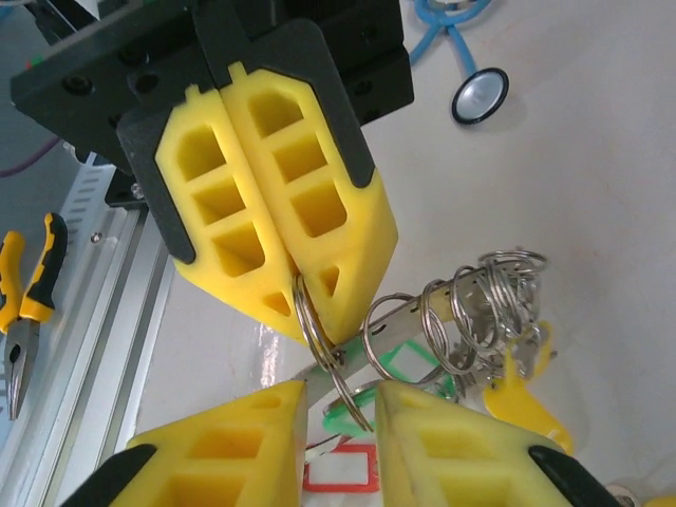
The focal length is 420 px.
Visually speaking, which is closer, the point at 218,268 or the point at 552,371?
the point at 218,268

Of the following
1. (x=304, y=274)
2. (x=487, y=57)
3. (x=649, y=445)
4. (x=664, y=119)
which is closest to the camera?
(x=304, y=274)

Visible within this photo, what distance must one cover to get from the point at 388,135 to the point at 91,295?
25.7 cm

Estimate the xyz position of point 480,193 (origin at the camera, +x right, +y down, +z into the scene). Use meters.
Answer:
(0.098, -0.041, 0.283)

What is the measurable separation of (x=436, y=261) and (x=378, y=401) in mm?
187

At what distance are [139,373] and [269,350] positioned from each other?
0.090 m

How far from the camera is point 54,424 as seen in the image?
26.3cm

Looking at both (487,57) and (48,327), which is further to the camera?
(487,57)

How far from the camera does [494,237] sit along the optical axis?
0.265 metres

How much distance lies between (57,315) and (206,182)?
282 mm

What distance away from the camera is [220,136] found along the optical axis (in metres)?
0.091

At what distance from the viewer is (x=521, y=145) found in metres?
0.295

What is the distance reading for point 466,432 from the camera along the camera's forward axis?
71mm

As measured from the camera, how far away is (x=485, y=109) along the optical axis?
0.301 meters

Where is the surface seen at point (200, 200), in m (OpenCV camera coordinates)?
(-0.031, -0.012, 0.094)

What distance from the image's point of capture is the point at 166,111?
9.5cm

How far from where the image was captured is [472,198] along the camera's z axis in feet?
0.926

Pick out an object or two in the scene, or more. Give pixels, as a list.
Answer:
- flat silvery keyring (407,312)
